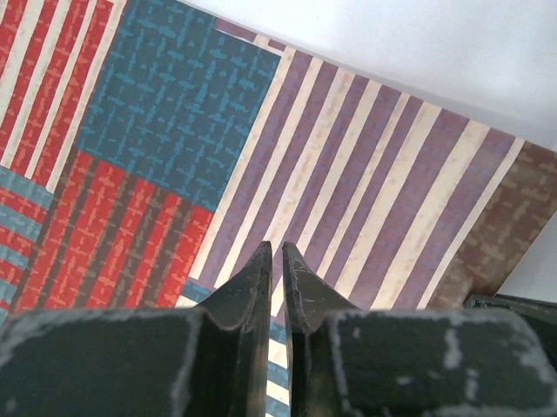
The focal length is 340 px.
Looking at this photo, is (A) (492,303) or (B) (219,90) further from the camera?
(B) (219,90)

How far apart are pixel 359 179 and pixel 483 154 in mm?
73

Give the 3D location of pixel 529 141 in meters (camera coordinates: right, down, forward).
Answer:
(0.145, -0.040, 0.195)

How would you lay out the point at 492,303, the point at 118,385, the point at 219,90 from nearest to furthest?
the point at 118,385
the point at 492,303
the point at 219,90

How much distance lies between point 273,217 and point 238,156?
4.4 centimetres

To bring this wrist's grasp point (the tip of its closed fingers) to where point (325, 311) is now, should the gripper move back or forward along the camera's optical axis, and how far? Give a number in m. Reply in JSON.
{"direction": "back", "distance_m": 0.072}

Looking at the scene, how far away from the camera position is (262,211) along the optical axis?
21.3 cm

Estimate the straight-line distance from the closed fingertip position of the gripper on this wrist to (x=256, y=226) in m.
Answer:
0.066

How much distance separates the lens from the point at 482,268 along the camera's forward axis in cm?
20.0

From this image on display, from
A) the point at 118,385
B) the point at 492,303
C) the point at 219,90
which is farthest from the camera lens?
the point at 219,90

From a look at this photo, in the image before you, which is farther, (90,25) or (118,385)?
(90,25)

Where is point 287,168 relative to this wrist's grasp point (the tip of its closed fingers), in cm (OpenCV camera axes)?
(0.6, -4.4, 6.1)

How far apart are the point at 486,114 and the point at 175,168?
0.629 feet

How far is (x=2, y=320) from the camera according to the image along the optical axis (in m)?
0.232

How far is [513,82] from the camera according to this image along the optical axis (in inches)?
7.69

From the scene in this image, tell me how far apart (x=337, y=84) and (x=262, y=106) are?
0.155ft

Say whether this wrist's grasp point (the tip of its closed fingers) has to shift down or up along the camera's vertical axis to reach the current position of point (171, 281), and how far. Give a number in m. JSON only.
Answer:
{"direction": "down", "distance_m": 0.028}

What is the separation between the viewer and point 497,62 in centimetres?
19.6

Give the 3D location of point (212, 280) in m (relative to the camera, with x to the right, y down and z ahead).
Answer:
(-0.044, 0.046, 0.218)

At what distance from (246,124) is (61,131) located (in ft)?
0.413

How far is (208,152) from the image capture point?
0.214 metres

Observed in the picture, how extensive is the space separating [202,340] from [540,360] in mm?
36

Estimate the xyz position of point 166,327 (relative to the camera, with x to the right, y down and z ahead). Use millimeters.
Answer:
(-11, 12, 34)

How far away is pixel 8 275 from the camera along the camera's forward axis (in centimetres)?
23.1

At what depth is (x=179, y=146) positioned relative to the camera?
216 millimetres

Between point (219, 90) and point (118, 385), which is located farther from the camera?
point (219, 90)

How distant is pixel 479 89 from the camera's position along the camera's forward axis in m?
0.197
